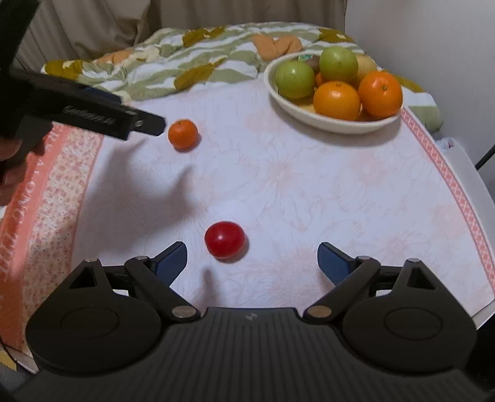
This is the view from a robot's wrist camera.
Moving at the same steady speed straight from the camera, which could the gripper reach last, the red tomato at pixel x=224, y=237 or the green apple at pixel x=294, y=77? the green apple
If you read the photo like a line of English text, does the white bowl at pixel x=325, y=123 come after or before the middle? after
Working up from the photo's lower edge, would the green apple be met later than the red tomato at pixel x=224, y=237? yes
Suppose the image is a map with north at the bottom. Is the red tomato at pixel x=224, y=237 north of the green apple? yes
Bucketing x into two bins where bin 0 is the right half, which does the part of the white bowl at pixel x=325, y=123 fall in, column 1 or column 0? column 0
